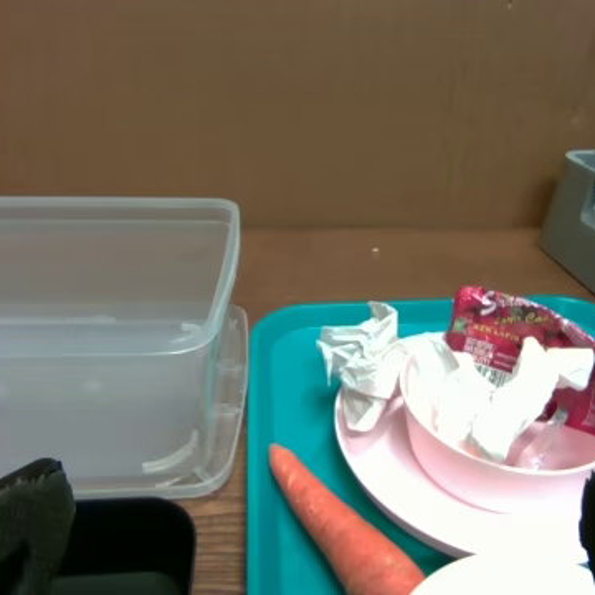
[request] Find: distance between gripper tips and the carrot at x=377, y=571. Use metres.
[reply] about 0.158 m
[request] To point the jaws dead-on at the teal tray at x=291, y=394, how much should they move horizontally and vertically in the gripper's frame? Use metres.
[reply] left: 0.025 m, down: 0.146 m
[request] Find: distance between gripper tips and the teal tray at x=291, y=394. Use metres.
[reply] about 0.272 m
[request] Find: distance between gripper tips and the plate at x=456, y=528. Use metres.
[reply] about 0.187 m
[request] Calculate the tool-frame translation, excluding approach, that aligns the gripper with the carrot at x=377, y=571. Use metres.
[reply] right: 0.022 m, down: 0.132 m
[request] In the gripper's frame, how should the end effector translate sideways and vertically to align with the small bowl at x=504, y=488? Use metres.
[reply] right: 0.083 m, down: 0.118 m
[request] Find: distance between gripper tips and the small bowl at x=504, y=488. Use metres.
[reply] about 0.185 m
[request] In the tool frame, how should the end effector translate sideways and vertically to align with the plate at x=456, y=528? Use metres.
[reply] right: 0.062 m, down: 0.138 m
